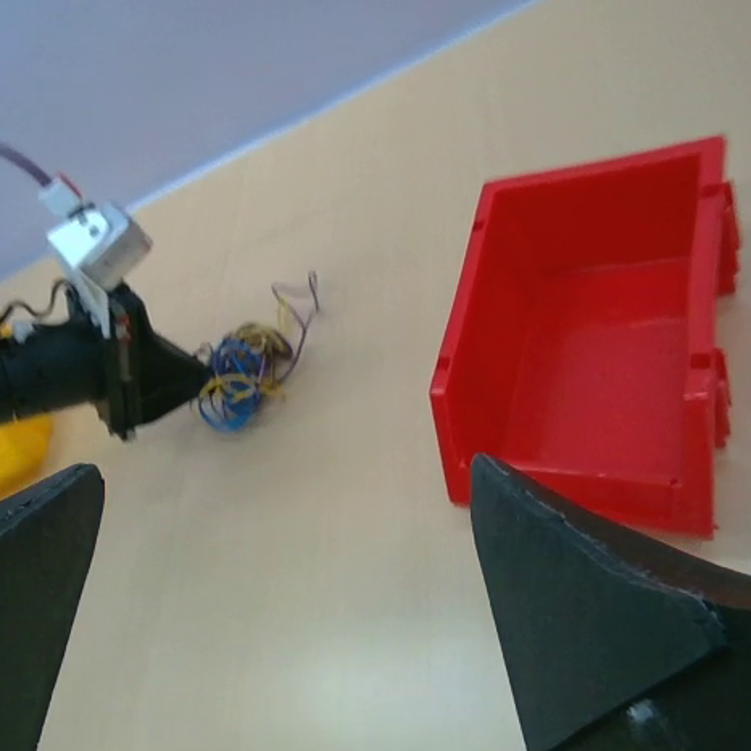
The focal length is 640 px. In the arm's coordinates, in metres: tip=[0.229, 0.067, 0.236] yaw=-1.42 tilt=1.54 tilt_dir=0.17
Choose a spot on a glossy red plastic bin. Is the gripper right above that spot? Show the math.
Glossy red plastic bin: at (580, 366)
Going straight down, the gripper lands at: (559, 674)
Error right in the picture ~ 0.052 m
Error up in the picture ~ 0.157 m
Picture right, in the arm's axes = (cos(yaw), sin(yaw)) = (cos(-1.42), sin(-1.42)) = (0.150, -0.989)
Picture up, in the arm's axes = (-sin(yaw), cos(yaw)) = (0.989, 0.150)
Move = error right * picture right + error up * picture up = 0.052 * (0.150, -0.989) + 0.157 * (0.989, 0.150) = (0.163, -0.028) m
New position = tip + move = (0.229, 0.067) + (0.163, -0.028) = (0.392, 0.039) m
Distance to move = sqrt(0.163**2 + (-0.028)**2) = 0.165 m
Lined up (within 0.02 m)? 0.165 >= 0.02, so no
